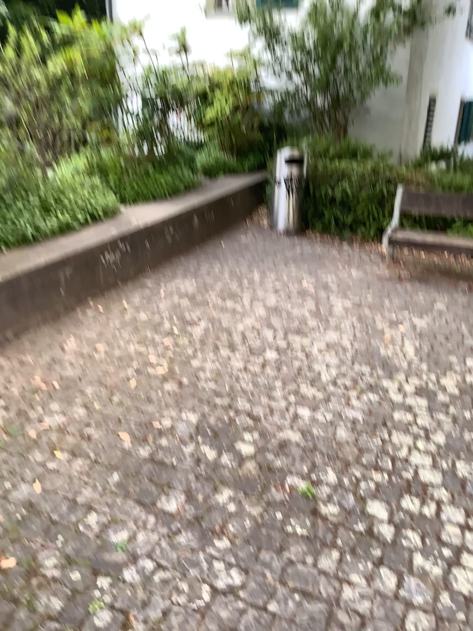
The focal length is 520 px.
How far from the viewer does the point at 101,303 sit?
3.73 meters

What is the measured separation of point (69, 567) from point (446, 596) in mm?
1196

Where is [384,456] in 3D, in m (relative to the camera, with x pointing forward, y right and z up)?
(2.29, 0.64, -0.62)

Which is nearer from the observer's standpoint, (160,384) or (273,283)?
(160,384)

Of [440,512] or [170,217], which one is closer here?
[440,512]

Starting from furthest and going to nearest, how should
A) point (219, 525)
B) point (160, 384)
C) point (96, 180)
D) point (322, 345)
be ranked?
point (96, 180), point (322, 345), point (160, 384), point (219, 525)

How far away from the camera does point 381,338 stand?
3.43 meters

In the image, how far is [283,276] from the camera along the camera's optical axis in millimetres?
4457

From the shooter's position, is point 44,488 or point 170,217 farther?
point 170,217

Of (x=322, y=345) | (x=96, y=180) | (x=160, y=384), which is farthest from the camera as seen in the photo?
(x=96, y=180)

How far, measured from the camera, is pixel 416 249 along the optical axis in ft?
15.9

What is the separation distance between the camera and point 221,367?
2.96m

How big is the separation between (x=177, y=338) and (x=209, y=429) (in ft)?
3.27

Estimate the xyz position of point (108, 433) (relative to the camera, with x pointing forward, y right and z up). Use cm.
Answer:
(234, -58, -54)

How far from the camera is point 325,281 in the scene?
4398mm

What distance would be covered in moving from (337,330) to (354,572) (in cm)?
195

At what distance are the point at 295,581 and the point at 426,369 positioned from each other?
174 centimetres

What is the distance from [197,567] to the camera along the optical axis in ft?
5.58

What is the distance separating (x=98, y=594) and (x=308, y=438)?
1.12 metres

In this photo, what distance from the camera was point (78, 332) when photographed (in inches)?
129

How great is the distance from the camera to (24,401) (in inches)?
100

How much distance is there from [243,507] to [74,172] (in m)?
3.32

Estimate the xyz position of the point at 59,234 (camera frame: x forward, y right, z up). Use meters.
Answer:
(3.93, -1.34, 0.60)
